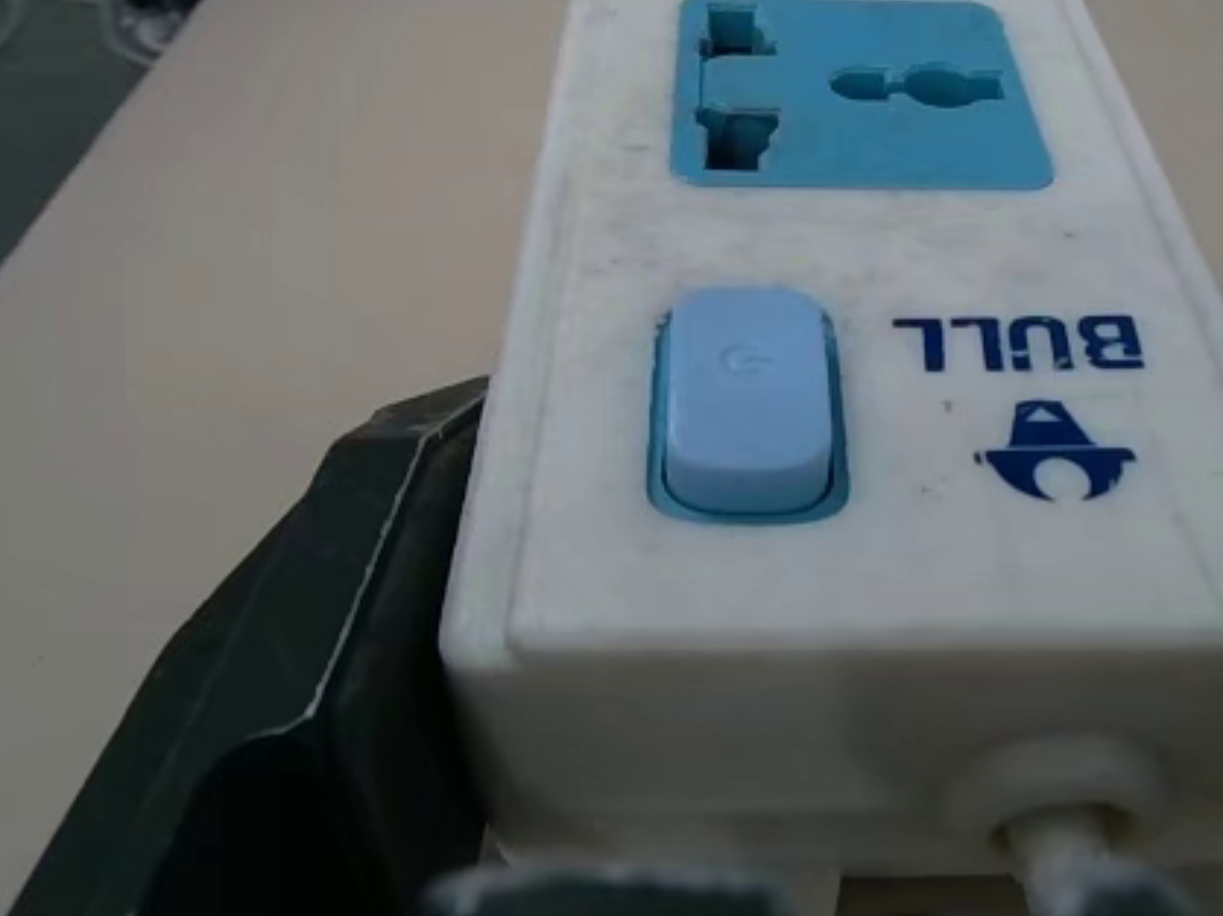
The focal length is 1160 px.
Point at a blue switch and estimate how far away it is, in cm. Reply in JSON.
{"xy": [744, 408], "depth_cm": 6.8}
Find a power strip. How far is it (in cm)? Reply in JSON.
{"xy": [893, 531], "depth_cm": 6.6}
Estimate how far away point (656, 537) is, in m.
0.07
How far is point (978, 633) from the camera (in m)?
0.06
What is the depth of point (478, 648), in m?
0.06
